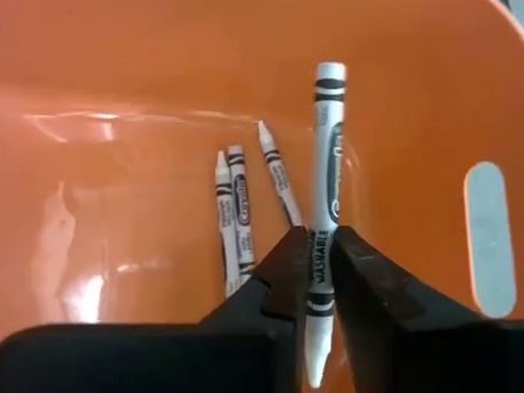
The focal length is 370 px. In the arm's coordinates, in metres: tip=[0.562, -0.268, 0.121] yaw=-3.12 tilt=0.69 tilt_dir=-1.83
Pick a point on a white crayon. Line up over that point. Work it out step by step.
White crayon: pixel (325, 177)
Spot straight below the gripper: (269, 273)
Error right in the picture ≈ -0.004 m
Error up in the picture ≈ 0.017 m
Picture right, in the arm's axes = (cos(yaw), sin(yaw)) = (cos(-3.12), sin(-3.12)) = (-1.000, -0.022)
Picture up, in the arm's axes = (-sin(yaw), cos(yaw)) = (0.022, -1.000)
Move = error right × picture right + error up × picture up = -0.004 × (-1.000, -0.022) + 0.017 × (0.022, -1.000) = (0.004, -0.017) m
Target = tip + move = (0.562, -0.268) + (0.004, -0.017) = (0.566, -0.285) m
Length of the move = √(0.004² + (-0.017)²) = 0.017 m
Already lined up (within 0.02 m)? 0.017 < 0.02, so yes
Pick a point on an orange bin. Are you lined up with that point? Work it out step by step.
Orange bin: pixel (522, 87)
Spot straight below the gripper: (269, 273)
Error right in the picture ≈ 0.075 m
Error up in the picture ≈ 0.060 m
Picture right, in the arm's axes = (cos(yaw), sin(yaw)) = (cos(-3.12), sin(-3.12)) = (-1.000, -0.022)
Picture up, in the arm's axes = (-sin(yaw), cos(yaw)) = (0.022, -1.000)
Move = error right × picture right + error up × picture up = 0.075 × (-1.000, -0.022) + 0.060 × (0.022, -1.000) = (-0.074, -0.062) m
Target = tip + move = (0.562, -0.268) + (-0.074, -0.062) = (0.488, -0.330) m
Length of the move = √((-0.074)² + (-0.062)²) = 0.097 m
Lined up (within 0.02 m)? 0.097 ≥ 0.02, so no
